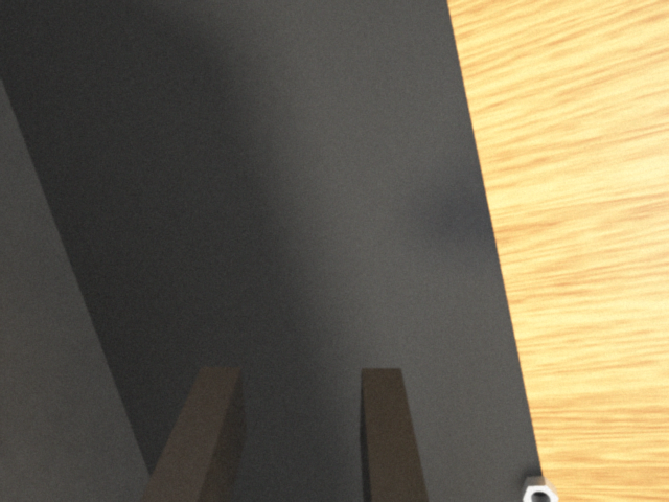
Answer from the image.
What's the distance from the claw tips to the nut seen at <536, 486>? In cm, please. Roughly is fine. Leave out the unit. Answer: 21
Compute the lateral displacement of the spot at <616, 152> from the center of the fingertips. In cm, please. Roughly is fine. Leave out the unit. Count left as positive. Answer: -14
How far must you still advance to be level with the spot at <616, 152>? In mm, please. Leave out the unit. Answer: 135
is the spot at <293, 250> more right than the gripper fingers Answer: No.
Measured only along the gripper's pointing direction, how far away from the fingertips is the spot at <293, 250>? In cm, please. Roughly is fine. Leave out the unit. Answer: 17
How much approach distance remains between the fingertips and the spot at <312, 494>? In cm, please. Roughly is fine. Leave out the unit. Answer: 14
